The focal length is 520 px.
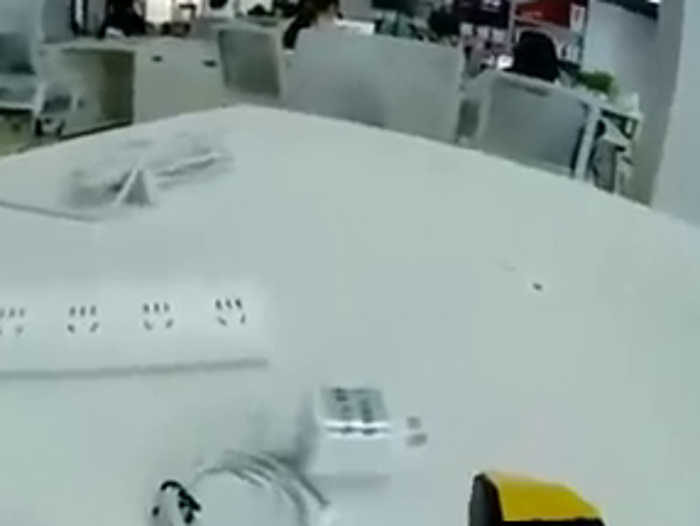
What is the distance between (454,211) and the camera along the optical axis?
66.2cm

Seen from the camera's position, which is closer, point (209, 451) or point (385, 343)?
point (209, 451)

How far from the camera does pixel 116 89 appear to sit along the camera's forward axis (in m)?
3.190

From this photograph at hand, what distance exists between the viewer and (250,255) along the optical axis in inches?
17.98

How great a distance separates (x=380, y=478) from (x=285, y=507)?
2.16 inches

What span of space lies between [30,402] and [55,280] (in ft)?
0.488

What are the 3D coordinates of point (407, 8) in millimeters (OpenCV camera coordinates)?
(696, -2466, 4678)

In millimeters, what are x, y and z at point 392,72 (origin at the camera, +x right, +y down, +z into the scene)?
(127, -475, 1249)

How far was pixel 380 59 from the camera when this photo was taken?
4.117 feet

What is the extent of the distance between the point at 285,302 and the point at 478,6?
5.071 m

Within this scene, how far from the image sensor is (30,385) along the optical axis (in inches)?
9.93

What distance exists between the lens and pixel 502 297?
0.463 meters

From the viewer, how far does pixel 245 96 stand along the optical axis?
7.630 feet

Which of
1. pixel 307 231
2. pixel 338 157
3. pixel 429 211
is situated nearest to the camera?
pixel 307 231

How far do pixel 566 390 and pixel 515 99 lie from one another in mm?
1821

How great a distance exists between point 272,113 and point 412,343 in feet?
2.853

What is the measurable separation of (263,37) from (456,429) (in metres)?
2.151

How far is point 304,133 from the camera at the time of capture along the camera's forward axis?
96.9cm

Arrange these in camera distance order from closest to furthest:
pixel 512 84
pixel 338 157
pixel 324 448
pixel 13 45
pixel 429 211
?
pixel 324 448 → pixel 429 211 → pixel 338 157 → pixel 512 84 → pixel 13 45

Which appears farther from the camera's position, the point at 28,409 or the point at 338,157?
the point at 338,157

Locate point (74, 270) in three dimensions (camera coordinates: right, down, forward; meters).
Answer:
(-0.222, 0.006, 0.378)

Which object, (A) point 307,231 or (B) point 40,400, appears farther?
(A) point 307,231

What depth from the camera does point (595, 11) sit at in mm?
4335
